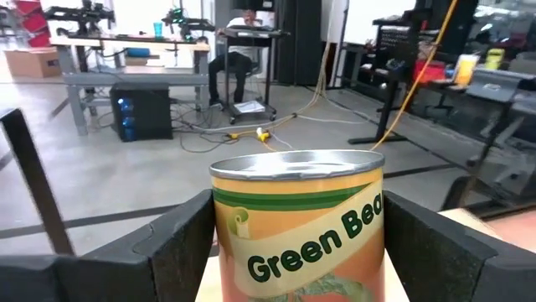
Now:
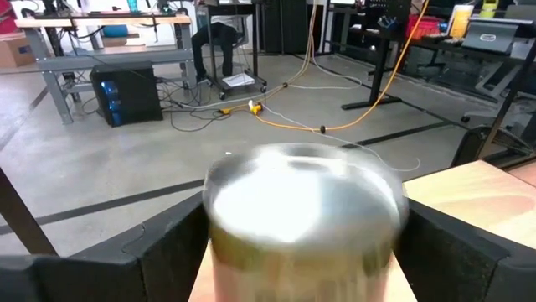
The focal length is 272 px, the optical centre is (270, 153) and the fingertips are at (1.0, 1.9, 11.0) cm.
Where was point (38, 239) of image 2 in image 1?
[62, 239]
